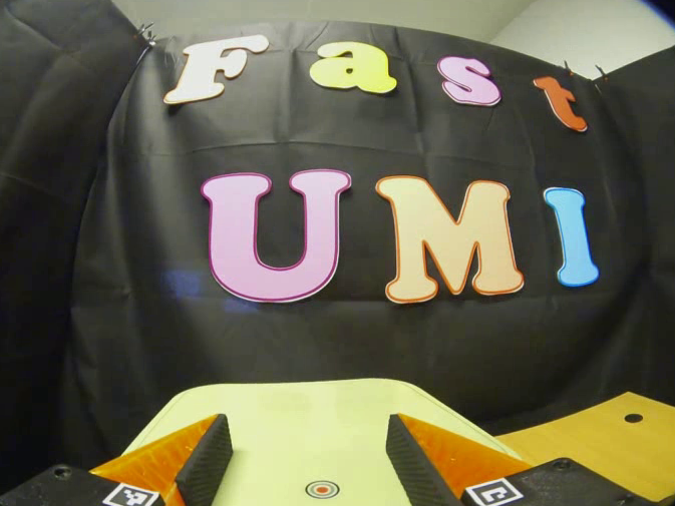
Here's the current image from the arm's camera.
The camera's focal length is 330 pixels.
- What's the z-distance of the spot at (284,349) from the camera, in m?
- ~0.58m
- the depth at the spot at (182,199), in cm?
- ~61cm
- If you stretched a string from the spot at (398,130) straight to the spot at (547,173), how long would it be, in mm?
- ~413mm
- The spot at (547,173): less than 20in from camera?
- no
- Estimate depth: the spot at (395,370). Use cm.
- ~60cm
